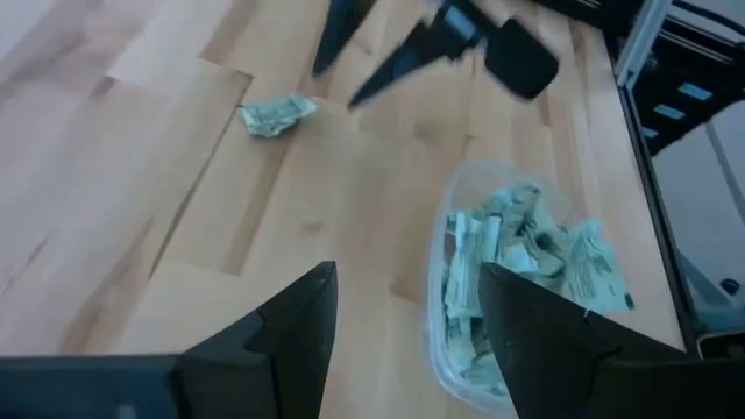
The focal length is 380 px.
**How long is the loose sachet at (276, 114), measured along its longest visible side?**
2.0 in

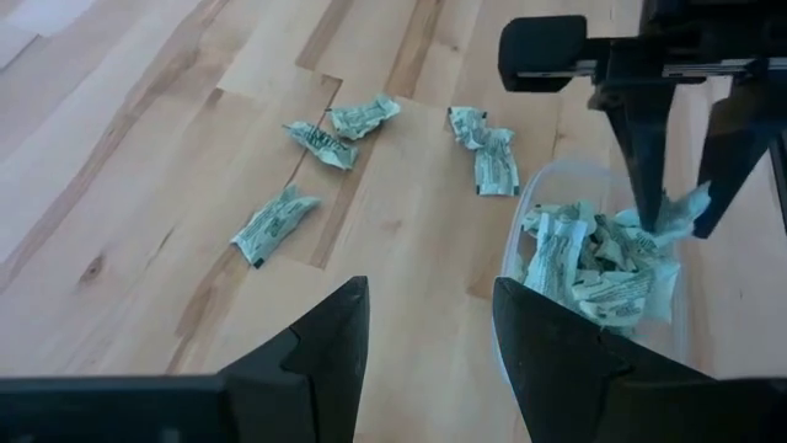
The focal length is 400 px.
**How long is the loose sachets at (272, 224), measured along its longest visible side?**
2.1 in

